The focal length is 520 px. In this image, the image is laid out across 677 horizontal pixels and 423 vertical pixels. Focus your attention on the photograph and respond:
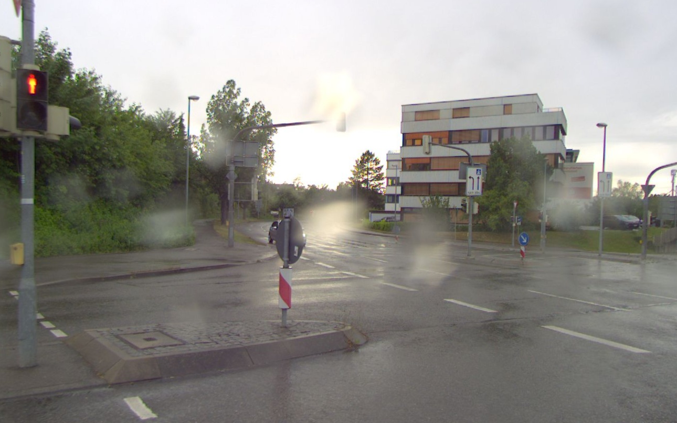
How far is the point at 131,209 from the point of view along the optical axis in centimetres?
2596

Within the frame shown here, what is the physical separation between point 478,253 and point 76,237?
60.2 feet

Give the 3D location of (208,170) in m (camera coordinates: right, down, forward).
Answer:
(-11.13, -3.42, 43.30)

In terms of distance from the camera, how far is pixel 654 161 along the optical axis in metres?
35.3

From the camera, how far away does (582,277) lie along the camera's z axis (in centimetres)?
1689

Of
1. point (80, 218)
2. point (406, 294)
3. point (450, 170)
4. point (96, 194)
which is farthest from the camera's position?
point (450, 170)

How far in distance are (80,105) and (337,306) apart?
22.2m

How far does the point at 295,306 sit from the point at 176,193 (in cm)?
4024

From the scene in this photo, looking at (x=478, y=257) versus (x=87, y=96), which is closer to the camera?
(x=87, y=96)

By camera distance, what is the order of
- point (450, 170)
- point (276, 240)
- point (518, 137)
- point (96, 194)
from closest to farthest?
point (276, 240) → point (96, 194) → point (518, 137) → point (450, 170)

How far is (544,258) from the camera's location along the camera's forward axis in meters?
25.0

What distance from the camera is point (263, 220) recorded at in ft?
21.5

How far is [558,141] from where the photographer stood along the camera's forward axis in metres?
63.5

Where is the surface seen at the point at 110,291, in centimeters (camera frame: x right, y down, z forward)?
(-451, 152, 974)

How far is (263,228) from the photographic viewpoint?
6496 millimetres

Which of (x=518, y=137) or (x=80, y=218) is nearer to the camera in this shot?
(x=80, y=218)

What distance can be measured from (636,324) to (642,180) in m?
31.1

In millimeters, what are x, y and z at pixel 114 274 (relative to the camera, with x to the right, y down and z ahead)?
(-5500, 1490, 12082)

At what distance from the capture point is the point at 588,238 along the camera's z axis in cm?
5444

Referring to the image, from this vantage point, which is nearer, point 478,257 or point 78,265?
point 78,265

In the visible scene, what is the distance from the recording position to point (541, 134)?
6385 cm

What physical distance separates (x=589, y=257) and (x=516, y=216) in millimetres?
19268

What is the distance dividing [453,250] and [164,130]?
84.4 ft
